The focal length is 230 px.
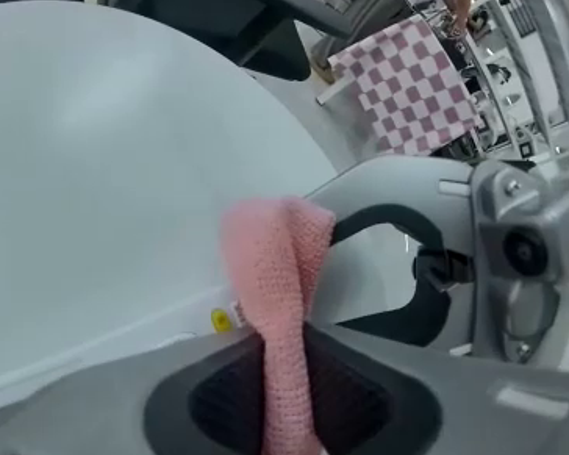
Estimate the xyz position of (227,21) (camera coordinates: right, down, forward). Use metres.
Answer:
(-0.140, -0.495, 0.443)

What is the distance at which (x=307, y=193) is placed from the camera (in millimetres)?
180

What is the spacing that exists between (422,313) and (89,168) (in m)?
0.175

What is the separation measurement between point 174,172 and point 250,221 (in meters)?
0.054

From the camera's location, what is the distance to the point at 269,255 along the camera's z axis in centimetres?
10.6

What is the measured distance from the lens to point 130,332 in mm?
90

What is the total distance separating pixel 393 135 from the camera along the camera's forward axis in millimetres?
1248

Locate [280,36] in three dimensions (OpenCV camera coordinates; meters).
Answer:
(-0.012, -0.545, 0.555)

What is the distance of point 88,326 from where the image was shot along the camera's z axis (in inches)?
3.25

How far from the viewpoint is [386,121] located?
1.221 m

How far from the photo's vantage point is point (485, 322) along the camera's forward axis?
78 millimetres

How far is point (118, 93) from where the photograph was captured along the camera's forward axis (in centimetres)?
10.7

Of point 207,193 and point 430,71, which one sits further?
point 430,71

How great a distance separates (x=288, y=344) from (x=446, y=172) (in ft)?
0.316

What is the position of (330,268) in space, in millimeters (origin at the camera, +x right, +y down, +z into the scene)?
(36, 32, 181)

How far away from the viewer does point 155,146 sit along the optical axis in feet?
0.390

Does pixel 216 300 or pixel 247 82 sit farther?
pixel 247 82

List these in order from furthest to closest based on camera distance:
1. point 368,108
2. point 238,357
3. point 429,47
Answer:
point 368,108 → point 429,47 → point 238,357

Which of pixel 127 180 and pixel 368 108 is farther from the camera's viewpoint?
pixel 368 108

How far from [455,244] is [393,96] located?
137.1 centimetres

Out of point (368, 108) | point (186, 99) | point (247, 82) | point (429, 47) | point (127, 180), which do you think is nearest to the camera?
point (127, 180)

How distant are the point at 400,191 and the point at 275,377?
94mm

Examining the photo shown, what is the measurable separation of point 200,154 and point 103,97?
66 millimetres
